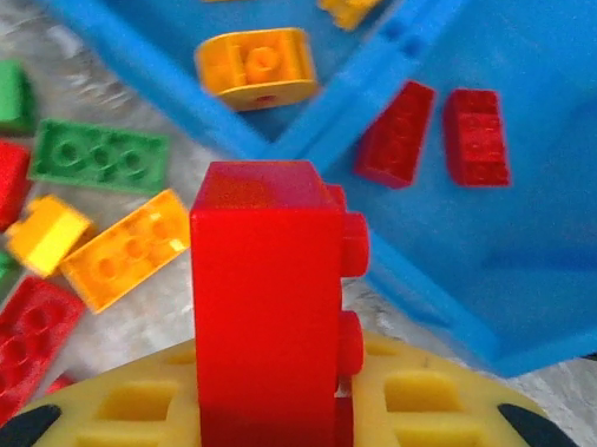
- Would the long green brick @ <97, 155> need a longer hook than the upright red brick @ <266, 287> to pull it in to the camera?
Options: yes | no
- yes
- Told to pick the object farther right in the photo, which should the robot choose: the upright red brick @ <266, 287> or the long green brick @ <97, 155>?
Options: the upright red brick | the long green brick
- the upright red brick
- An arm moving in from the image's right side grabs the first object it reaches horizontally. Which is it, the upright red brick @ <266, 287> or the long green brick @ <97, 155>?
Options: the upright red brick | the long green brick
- the upright red brick
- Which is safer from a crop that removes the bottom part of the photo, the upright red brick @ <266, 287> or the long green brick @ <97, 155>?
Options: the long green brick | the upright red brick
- the long green brick
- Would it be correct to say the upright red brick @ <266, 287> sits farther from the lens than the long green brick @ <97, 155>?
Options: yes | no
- no
